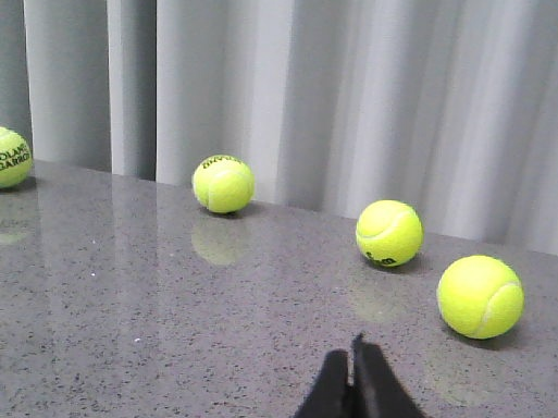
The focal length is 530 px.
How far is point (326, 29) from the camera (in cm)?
62.8
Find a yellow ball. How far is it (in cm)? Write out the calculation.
Location: (480, 290)
Opposite edges: (437, 297), (523, 297)
Size in pixels = 523 - 437 = 86 px
Actual size ≈ 6.5 cm
Depth = focal length * actual size / size in pixels = 530 * 6.5 / 86 = 40.1 cm
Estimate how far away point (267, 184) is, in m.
0.686
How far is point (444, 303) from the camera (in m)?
0.426
